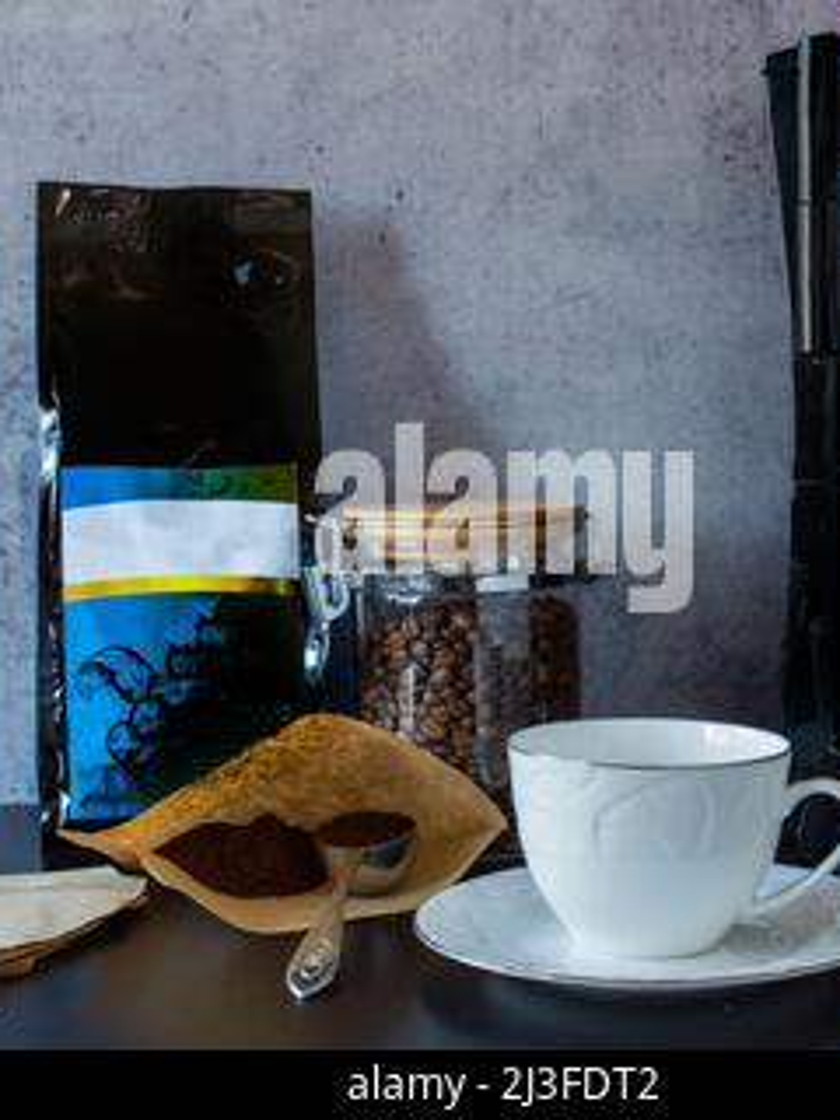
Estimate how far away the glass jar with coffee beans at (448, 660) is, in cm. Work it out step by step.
Edge pixels: (310, 519), (508, 810)
Physical span across the view: about 18.1 cm
Apparent span = sqrt((508 - 310)^2 + (810 - 519)^2) = 352 px
Focal length: about 1820 px
Distance = focal length * physical span / apparent span = 1820 * 18.1 / 352 = 93.6 cm
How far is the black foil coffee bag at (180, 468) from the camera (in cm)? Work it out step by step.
Edge pixels: (136, 185), (136, 813)
Physical span across the view: about 34.5 cm
Apparent span = 813 - 185 = 628 px
Distance = focal length * physical span / apparent span = 1820 * 34.5 / 628 = 100.0 cm
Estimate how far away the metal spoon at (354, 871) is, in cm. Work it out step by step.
Edge pixels: (354, 812), (311, 999)
Physical span across the view: about 8.8 cm
Apparent span = sqrt((354 - 311)^2 + (999 - 812)^2) = 192 px
Distance = focal length * physical span / apparent span = 1820 * 8.8 / 192 = 83.4 cm
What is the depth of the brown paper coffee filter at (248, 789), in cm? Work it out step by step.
Edge pixels: (63, 836), (504, 816)
Physical span across the view: about 21.8 cm
Apparent span = sqrt((504 - 63)^2 + (836 - 816)^2) = 441 px
Distance = focal length * physical span / apparent span = 1820 * 21.8 / 441 = 90.0 cm
